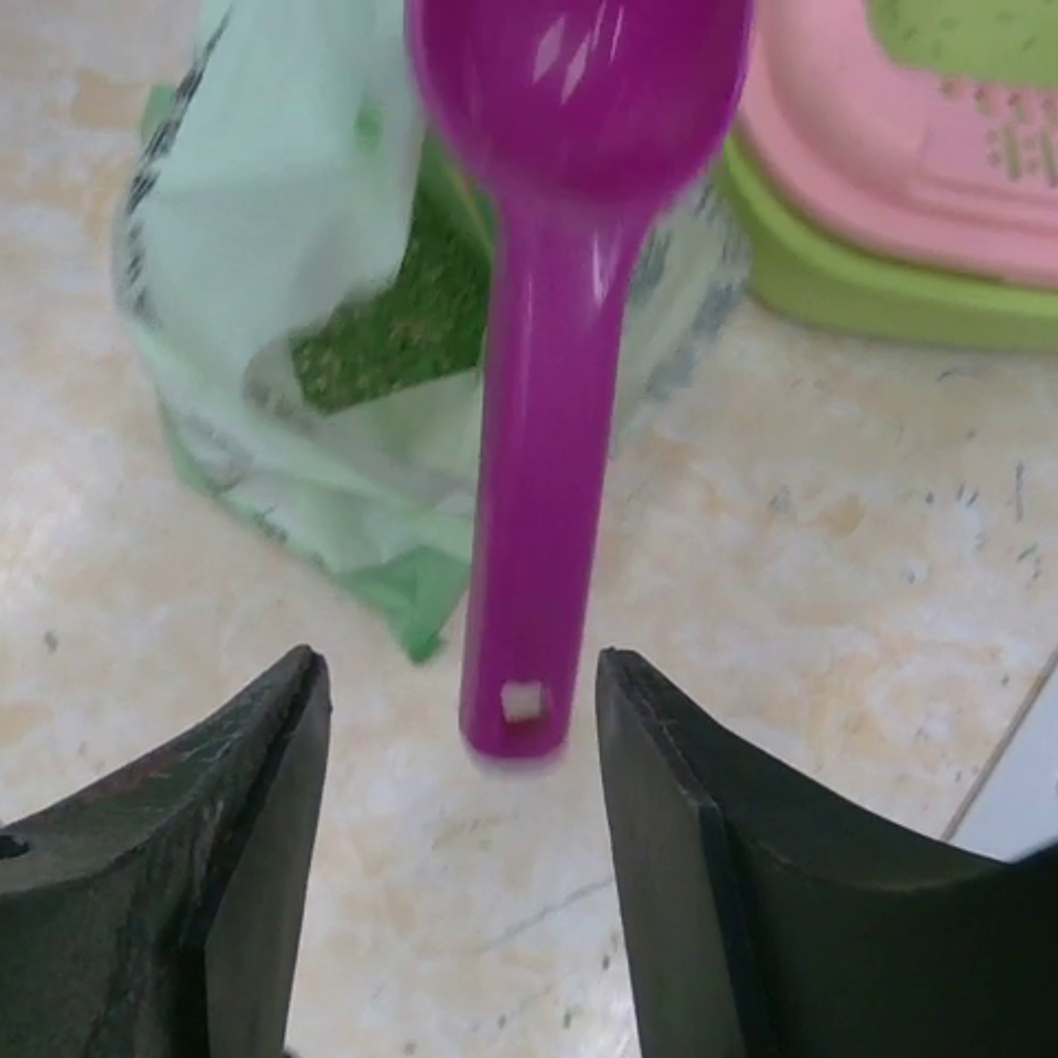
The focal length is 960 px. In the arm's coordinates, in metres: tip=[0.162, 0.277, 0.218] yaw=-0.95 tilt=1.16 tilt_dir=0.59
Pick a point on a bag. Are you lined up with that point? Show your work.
Bag: pixel (303, 276)
Spot straight below the gripper: (441, 756)
Offset right in the image ≈ -0.030 m
Offset up in the image ≈ 0.071 m
Image right, in the arm's axes = (cos(yaw), sin(yaw)) = (cos(-0.95), sin(-0.95)) = (0.582, -0.813)
Image up, in the arm's axes = (-sin(yaw), cos(yaw)) = (0.813, 0.582)
Move = offset right · image right + offset up · image up = -0.030 · (0.582, -0.813) + 0.071 · (0.813, 0.582) = (0.040, 0.066) m
Target = tip + move = (0.162, 0.277) + (0.040, 0.066) = (0.202, 0.343) m
Length of the move = √(0.040² + 0.066²) = 0.077 m
Lined up (within 0.02 m)? 0.077 ≥ 0.02, so no
